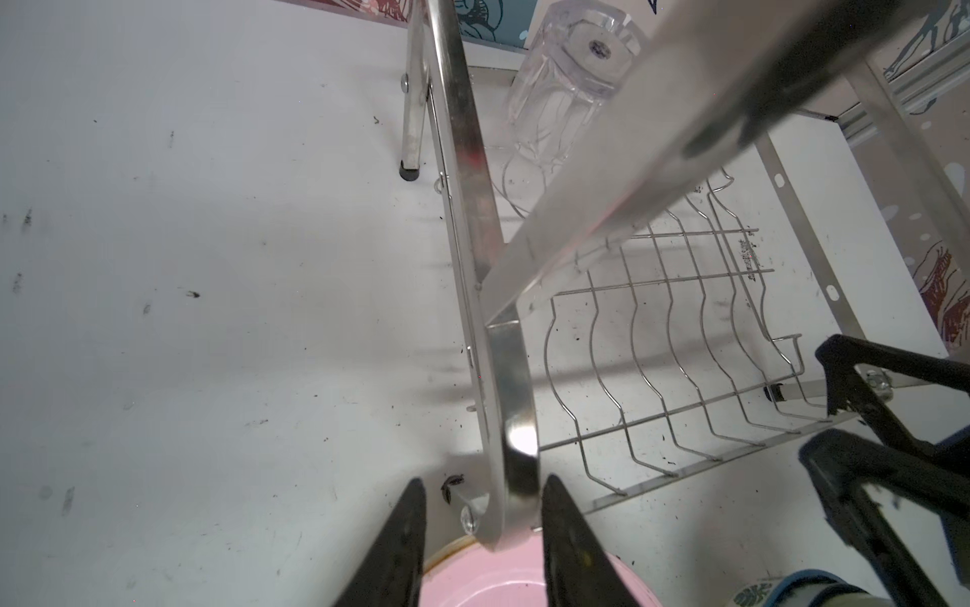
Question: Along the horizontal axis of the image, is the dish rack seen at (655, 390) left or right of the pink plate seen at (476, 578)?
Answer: Right.

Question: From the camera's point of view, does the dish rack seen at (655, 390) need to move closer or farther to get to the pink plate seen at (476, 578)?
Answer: Closer.

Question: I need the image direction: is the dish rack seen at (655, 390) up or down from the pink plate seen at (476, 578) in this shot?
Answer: Up.

